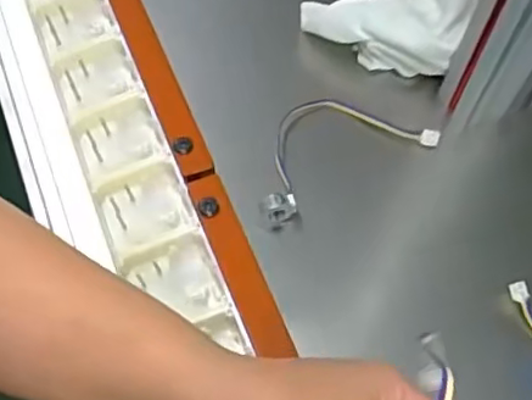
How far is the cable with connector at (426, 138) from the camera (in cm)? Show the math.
Endpoints: (266, 220), (439, 130)
True span ~ 15.9 cm
Span in the image = sqrt((439 - 266)**2 + (220 - 130)**2) = 195 px
Focal length ~ 720 px
Distance from the camera = focal length * true span / span in the image = 720 * 15.9 / 195 = 58.7 cm
